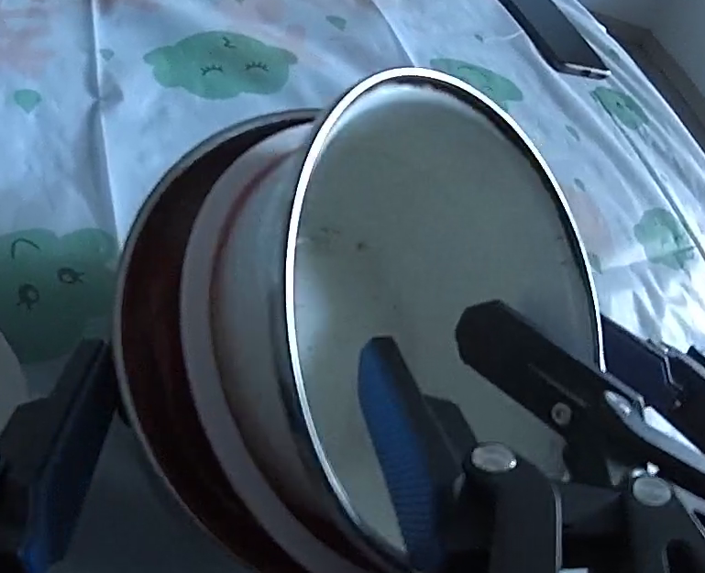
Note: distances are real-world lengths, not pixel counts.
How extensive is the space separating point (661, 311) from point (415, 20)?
0.230 meters

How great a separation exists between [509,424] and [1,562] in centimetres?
12.6

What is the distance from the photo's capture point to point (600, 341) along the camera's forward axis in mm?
149

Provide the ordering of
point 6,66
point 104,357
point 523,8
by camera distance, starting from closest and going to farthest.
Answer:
1. point 104,357
2. point 6,66
3. point 523,8

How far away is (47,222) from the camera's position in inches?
6.58

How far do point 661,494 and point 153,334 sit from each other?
100 mm

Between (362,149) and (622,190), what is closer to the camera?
(362,149)

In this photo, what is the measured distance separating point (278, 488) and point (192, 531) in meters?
0.062

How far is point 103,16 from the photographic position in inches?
8.94

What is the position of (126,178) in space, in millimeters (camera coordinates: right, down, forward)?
(-82, -39, 189)

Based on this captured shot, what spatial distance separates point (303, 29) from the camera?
278 mm

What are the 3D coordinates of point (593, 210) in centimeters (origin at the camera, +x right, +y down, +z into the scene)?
(13.9, -3.8, 29.7)

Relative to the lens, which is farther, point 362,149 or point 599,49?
point 599,49

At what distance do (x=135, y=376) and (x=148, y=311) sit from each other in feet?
0.046

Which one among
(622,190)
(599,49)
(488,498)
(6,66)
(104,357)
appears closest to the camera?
(488,498)

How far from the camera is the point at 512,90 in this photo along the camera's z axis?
33.1 cm

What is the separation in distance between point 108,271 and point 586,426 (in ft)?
0.475

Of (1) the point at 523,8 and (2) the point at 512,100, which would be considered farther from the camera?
(1) the point at 523,8

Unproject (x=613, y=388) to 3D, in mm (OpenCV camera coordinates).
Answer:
(63, 25, 122)

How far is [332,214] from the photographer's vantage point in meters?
0.144

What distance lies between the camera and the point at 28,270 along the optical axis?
15.4 cm

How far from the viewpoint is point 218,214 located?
0.365 feet

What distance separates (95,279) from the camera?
0.164m
